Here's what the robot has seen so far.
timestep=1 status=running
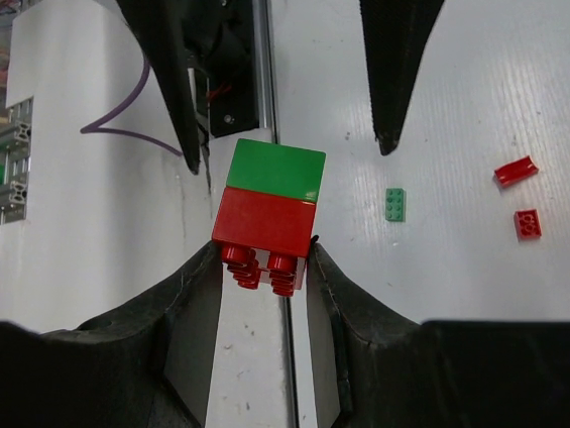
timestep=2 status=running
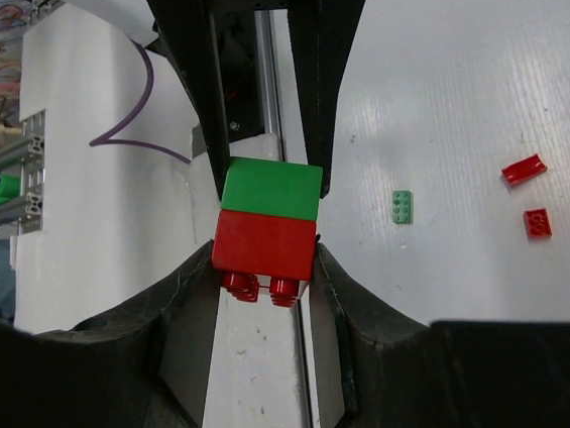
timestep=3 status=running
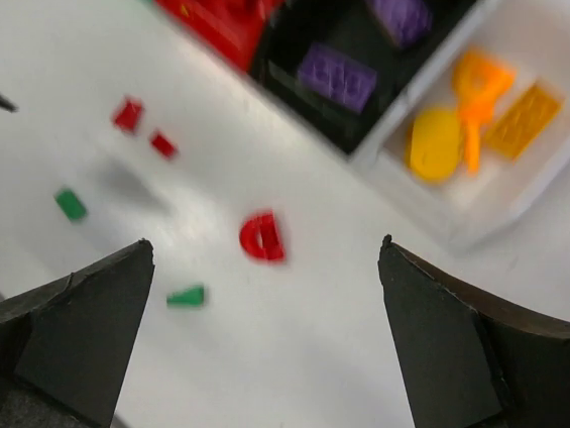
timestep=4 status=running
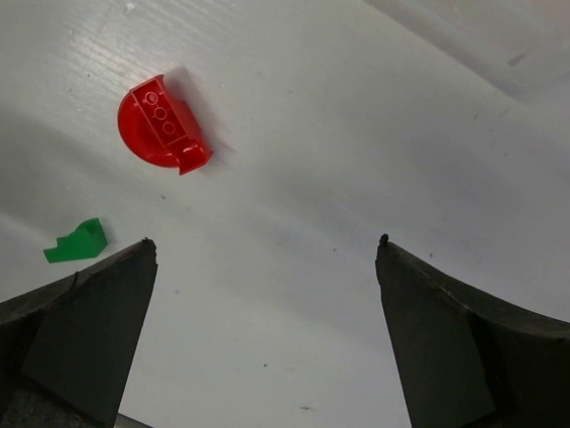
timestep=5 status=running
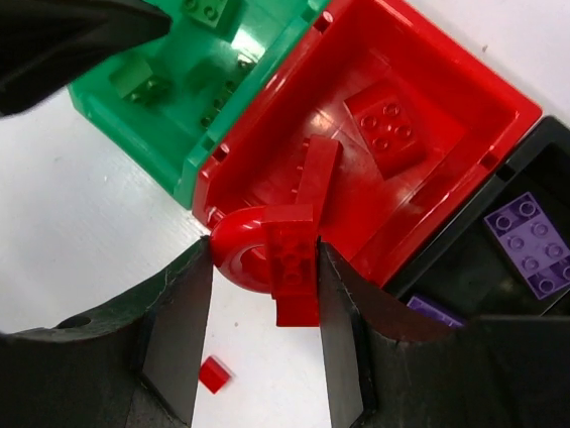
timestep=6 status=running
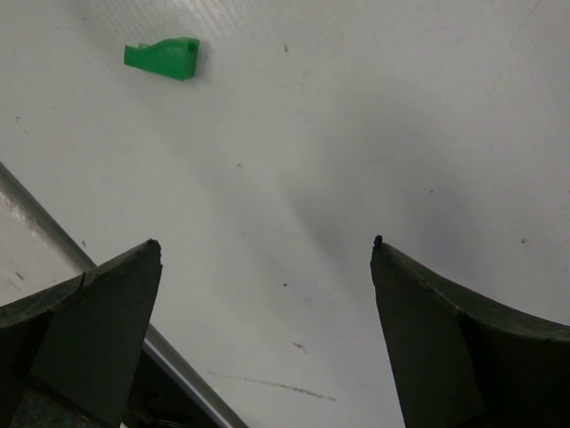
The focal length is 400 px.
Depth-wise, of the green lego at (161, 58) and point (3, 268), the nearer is the green lego at (161, 58).
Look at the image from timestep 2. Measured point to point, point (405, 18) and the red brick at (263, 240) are 39.3 cm apart.
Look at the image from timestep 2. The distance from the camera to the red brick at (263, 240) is 13.1 cm.
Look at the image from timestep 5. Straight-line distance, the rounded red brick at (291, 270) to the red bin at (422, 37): 14.1 cm.
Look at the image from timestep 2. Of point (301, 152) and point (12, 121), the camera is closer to point (301, 152).
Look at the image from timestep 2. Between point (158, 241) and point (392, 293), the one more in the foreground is point (392, 293).
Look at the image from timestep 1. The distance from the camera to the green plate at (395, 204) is 40.1 cm.
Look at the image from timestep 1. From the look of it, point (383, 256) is 40.3 cm from the camera.
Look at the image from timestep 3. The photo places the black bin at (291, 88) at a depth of 33.6 cm.
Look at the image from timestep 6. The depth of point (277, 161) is 22.0 cm.
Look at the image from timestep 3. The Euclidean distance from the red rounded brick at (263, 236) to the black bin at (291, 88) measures 13.5 cm.
